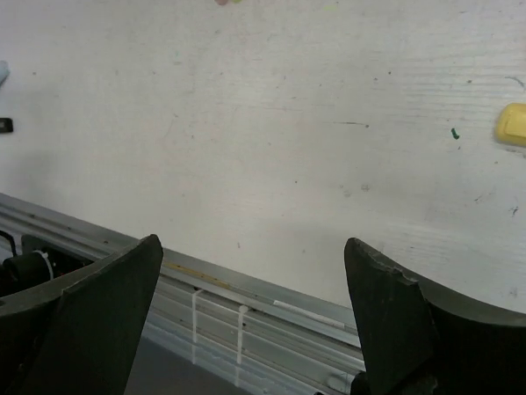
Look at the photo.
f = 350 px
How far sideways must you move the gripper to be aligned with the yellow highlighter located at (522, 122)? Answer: The TCP must translate sideways to align with the yellow highlighter located at (522, 122), by 16.2 centimeters right.
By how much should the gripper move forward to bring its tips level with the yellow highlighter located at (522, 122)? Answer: Moving straight along its axis, the tool tip reaches the level of the yellow highlighter located at (522, 122) after 9.0 centimeters.
